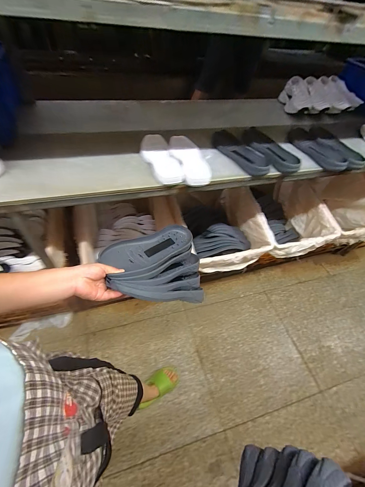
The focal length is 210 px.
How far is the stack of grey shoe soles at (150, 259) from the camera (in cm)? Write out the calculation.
Edges: (97, 261), (199, 261)
True size ≈ 27.0 cm
Size in the image = 199 - 97 = 102 px
Depth = focal length · true size / size in the image = 210 · 27.0 / 102 = 55.6 cm
